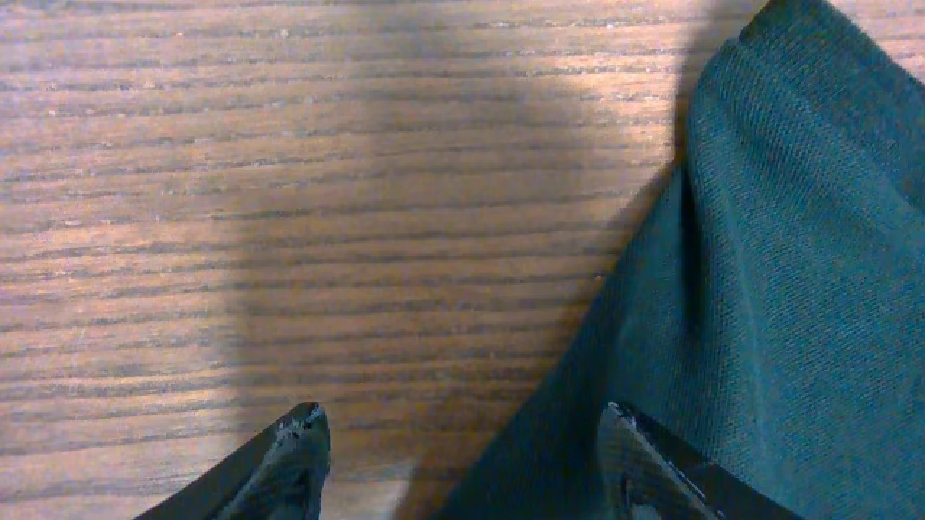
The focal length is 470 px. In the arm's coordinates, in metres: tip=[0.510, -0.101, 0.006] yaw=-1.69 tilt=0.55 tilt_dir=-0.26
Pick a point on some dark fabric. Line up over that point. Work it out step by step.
Dark fabric: at (753, 332)
Spot straight below the gripper: (458, 414)
Offset right in the picture ≈ 0.068 m
Offset up in the picture ≈ 0.019 m
Picture right, in the arm's axes = (cos(yaw), sin(yaw)) = (cos(-1.69), sin(-1.69)) = (-0.119, -0.993)
Picture up, in the arm's axes = (-sin(yaw), cos(yaw)) = (0.993, -0.119)
Move = offset right × picture right + offset up × picture up = 0.068 × (-0.119, -0.993) + 0.019 × (0.993, -0.119) = (0.011, -0.070) m
New position = tip + move = (0.510, -0.101) + (0.011, -0.070) = (0.521, -0.171) m
Distance to move = √(0.011² + (-0.070)²) = 0.071 m
Lined up before moving (within 0.02 m)? 0.071 ≥ 0.02, so no
